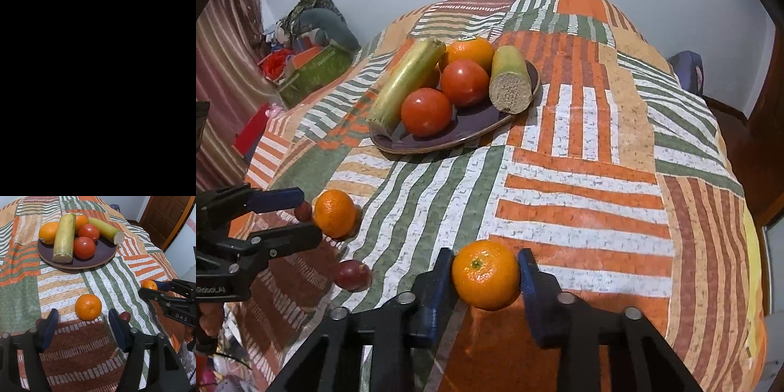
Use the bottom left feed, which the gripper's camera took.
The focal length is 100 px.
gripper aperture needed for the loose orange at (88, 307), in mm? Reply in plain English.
A gripper closing on the loose orange at (88, 307) needs an opening of about 36 mm.
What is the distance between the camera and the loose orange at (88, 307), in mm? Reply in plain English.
The range from the camera to the loose orange at (88, 307) is 124 mm.
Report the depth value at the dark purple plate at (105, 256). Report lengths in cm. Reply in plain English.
The dark purple plate at (105, 256) sits 20.4 cm from the camera.
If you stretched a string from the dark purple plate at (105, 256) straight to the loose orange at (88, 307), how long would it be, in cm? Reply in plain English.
The distance of the dark purple plate at (105, 256) from the loose orange at (88, 307) is about 12.5 cm.
